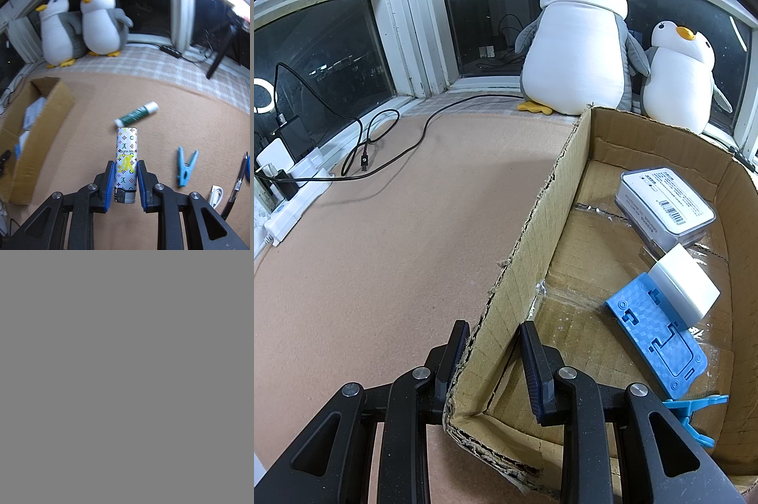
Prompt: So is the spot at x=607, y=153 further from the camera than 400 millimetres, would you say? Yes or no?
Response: no

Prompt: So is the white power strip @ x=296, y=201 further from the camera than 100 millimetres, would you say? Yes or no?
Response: yes

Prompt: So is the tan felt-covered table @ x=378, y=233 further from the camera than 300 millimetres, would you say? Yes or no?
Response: no

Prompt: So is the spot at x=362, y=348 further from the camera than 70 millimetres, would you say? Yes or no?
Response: yes

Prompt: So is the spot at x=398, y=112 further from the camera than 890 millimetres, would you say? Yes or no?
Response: no

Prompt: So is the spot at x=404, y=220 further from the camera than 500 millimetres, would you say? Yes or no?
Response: no

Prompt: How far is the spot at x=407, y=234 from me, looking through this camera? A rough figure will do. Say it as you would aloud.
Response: one hundred ninety-two millimetres

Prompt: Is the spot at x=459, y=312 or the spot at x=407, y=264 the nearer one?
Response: the spot at x=459, y=312

